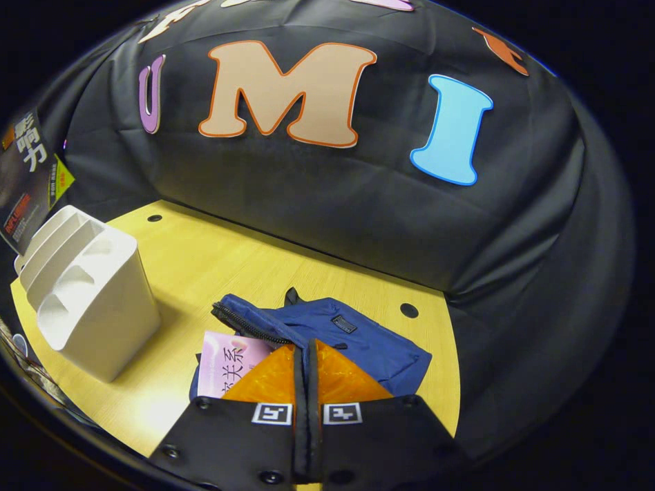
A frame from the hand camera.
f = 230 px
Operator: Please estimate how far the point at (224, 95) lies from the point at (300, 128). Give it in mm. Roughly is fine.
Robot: about 232 mm
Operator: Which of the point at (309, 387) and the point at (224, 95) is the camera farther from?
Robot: the point at (224, 95)
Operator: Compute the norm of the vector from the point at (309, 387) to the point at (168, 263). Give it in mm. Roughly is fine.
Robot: about 509 mm
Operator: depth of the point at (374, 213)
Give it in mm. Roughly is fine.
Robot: about 505 mm
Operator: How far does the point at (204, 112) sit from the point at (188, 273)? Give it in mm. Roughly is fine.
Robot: about 473 mm
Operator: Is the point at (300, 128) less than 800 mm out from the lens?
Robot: yes
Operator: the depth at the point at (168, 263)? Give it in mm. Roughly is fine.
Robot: about 431 mm
